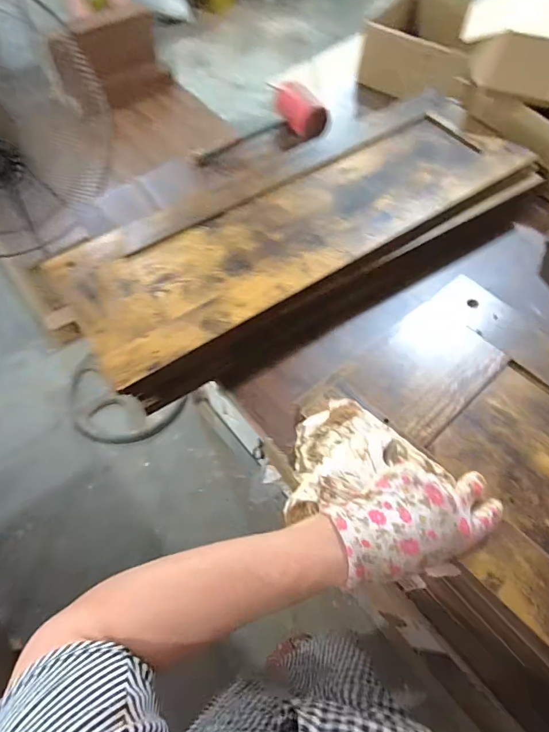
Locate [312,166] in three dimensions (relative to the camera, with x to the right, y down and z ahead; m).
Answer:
(0.068, -0.350, 0.777)

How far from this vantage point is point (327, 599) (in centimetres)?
117.8

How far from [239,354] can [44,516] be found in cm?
106.5

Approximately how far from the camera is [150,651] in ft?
0.872

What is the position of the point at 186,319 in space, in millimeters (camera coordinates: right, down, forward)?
(-124, -64, 598)

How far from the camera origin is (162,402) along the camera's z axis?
629 millimetres

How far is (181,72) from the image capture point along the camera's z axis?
239.1 cm

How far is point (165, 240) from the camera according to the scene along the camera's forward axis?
0.693 m

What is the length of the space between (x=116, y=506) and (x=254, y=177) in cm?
112.8

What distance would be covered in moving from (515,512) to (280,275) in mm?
433

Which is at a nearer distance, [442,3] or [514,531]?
[514,531]

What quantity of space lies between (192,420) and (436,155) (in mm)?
1061

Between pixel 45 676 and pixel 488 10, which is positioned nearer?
pixel 45 676

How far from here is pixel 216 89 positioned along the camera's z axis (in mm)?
2443

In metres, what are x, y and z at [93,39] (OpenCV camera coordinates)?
(-0.717, -1.279, 1.790)

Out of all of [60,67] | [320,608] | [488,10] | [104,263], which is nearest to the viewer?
[104,263]

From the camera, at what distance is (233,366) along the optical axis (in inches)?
25.69

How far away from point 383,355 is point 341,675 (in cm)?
41.4

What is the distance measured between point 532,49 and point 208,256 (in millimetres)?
639

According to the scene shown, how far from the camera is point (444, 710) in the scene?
0.982m

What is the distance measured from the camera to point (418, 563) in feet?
0.957

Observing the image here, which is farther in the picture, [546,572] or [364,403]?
[364,403]

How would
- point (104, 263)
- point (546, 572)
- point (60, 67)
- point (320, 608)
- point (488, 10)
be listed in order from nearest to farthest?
point (546, 572) < point (104, 263) < point (488, 10) < point (320, 608) < point (60, 67)
